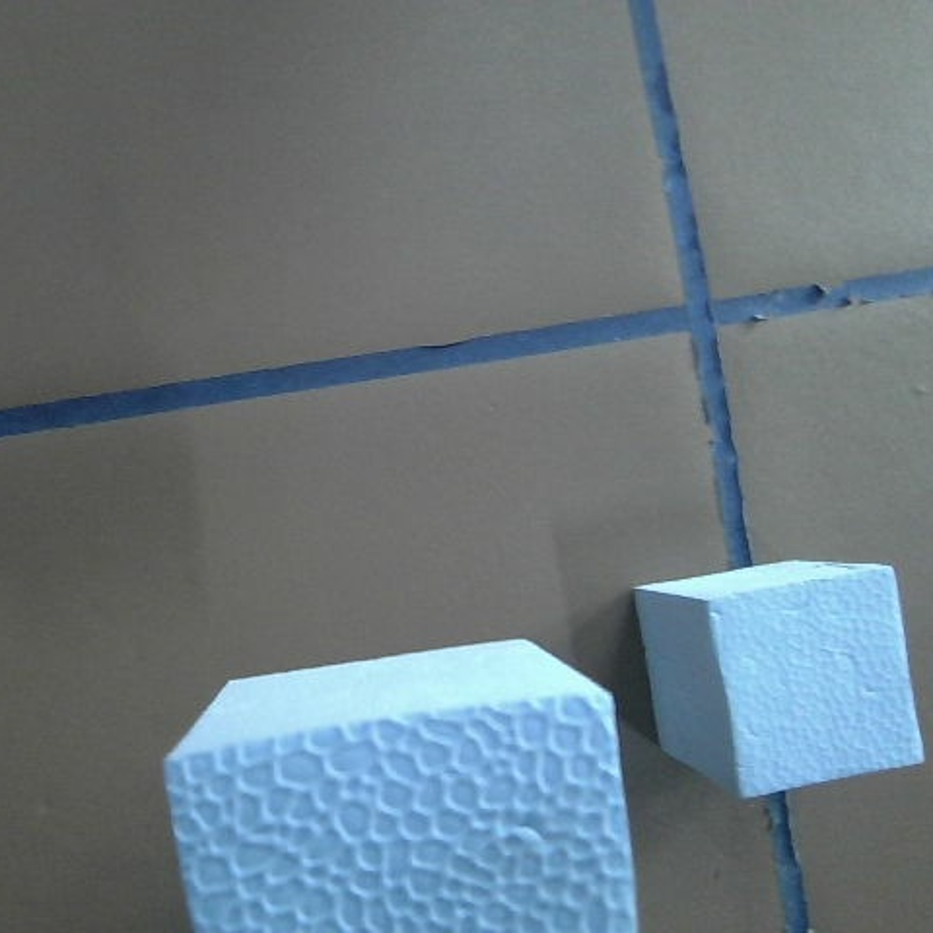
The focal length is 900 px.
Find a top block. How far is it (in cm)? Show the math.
Location: (780, 675)
Edge pixels: (654, 698), (907, 655)
Apparent size = √((907 − 654)² + (698 − 655)²) = 257 px
Physical size ≈ 8.0 cm
Distance = focal length × physical size / apparent size = 900 × 8.0 / 257 = 28.0 cm
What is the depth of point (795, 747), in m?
0.27
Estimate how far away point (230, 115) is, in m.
0.33
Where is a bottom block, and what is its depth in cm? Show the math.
Location: (424, 792)
Edge pixels: (168, 787), (621, 787)
Apparent size = 621 − 168 = 453 px
Physical size ≈ 7.9 cm
Distance = focal length × physical size / apparent size = 900 × 7.9 / 453 = 15.7 cm
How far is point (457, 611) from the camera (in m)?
0.33
